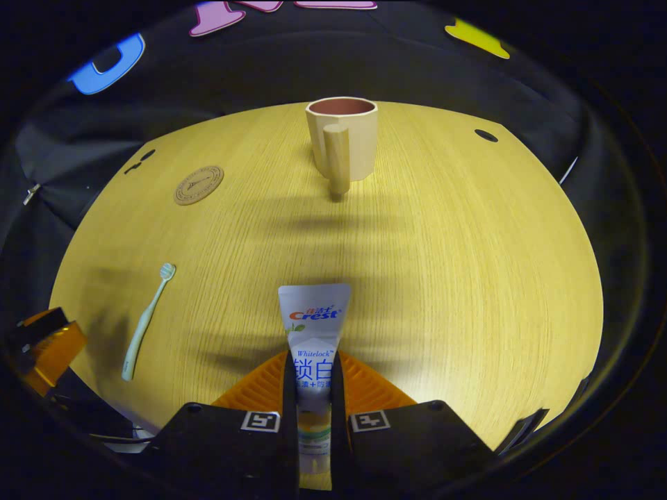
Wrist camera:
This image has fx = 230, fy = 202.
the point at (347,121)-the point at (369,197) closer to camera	the point at (347,121)
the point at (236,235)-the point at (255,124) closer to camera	the point at (236,235)
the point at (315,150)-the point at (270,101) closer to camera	the point at (315,150)
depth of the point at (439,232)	22.2cm
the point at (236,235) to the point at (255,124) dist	33.8cm
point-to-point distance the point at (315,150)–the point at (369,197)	9.4cm
